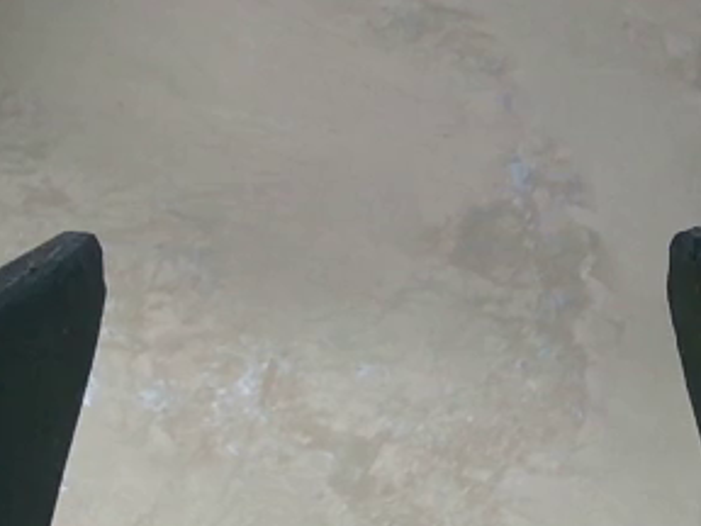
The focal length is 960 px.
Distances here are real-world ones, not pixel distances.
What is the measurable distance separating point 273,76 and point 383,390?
17.6cm

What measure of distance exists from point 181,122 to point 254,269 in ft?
0.286

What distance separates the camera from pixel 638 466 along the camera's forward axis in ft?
1.535

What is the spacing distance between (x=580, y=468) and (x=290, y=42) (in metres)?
0.266

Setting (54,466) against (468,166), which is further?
(468,166)

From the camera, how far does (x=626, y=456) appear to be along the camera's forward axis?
468mm

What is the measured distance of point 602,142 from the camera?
0.532m

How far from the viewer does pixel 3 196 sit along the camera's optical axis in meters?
0.458

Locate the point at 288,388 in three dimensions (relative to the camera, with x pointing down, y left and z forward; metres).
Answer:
(0.056, 0.028, 0.451)

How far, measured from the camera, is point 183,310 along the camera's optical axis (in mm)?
455

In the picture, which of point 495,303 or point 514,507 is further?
point 495,303

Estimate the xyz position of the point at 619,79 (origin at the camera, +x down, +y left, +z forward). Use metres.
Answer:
(-0.108, -0.159, 0.551)

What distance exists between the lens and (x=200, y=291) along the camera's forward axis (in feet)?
1.508

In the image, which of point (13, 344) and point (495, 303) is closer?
point (13, 344)

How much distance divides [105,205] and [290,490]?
160mm

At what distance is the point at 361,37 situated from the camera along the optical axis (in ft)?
1.732

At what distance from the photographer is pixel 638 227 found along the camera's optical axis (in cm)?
51.6

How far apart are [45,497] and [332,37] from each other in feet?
1.393

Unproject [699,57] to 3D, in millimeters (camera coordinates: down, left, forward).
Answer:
(-126, -215, 569)

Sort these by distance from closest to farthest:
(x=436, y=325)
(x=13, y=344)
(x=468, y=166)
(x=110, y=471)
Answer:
(x=13, y=344), (x=110, y=471), (x=436, y=325), (x=468, y=166)

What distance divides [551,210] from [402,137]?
8.9 centimetres

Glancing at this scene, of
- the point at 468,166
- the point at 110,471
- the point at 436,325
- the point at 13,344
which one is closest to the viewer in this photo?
the point at 13,344

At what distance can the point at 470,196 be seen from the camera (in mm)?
504
